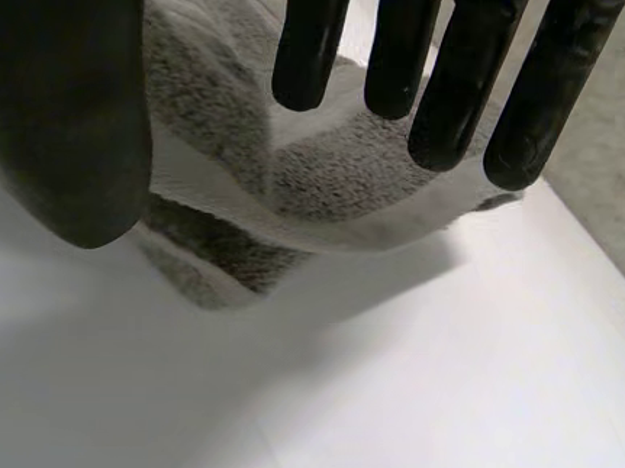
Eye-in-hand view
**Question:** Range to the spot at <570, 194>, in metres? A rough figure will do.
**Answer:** 0.61 meters

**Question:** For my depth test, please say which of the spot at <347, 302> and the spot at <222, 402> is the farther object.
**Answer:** The spot at <347, 302>

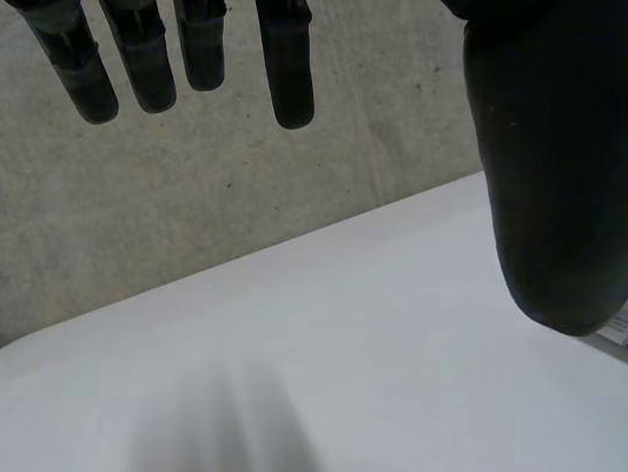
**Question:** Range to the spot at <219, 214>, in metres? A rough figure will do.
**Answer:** 0.63 meters

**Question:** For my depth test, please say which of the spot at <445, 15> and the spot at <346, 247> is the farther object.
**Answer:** The spot at <445, 15>

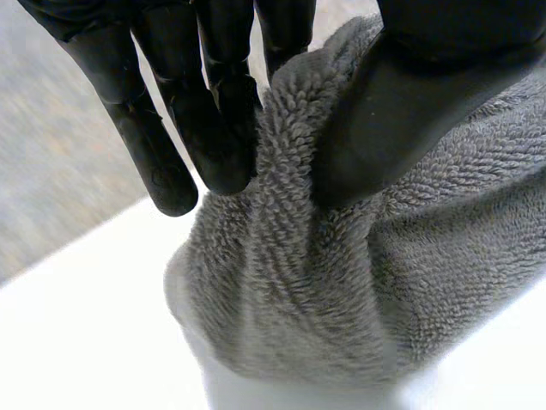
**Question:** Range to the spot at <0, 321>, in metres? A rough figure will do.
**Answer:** 0.40 meters

